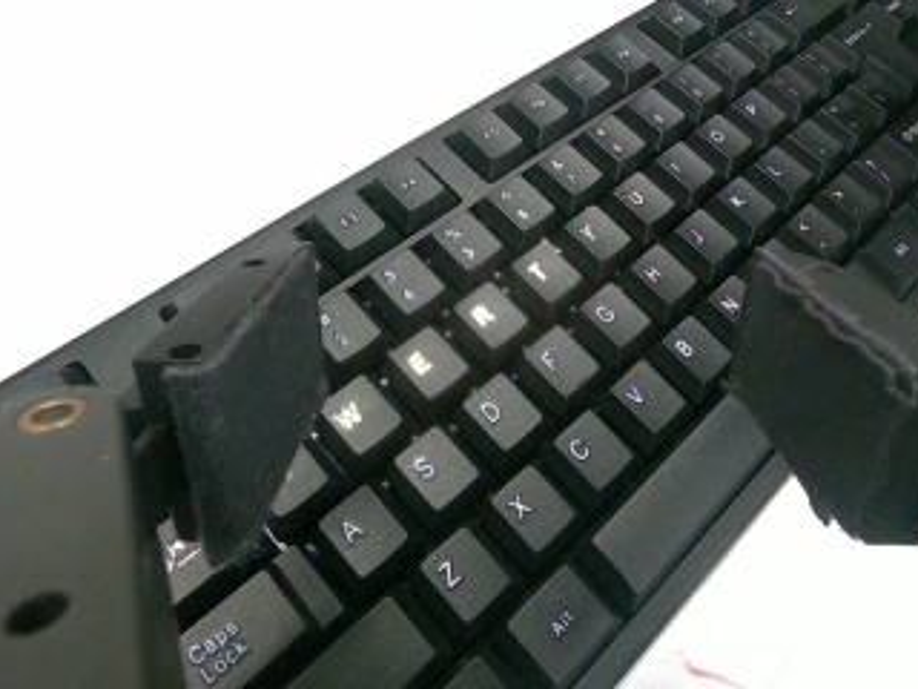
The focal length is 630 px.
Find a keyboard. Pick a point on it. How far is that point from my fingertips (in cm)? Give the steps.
Where the fingertips would meet: at (515, 317), depth ≈ 10.8 cm
Keyboard: at (526, 360), depth ≈ 14.1 cm
Ahead = object depth - fingertip depth = 14.1 - 10.8 = 3.3 cm
Right of the fingertips ≈ 0.4 cm
Down from the fingertips ≈ 0.8 cm
Distance = √(ahead² + right² + down²) = √(3.3² + 0.4² + 0.8²) = 3.4 cm
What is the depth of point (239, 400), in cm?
7.9
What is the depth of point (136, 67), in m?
0.193
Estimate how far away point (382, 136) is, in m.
0.193
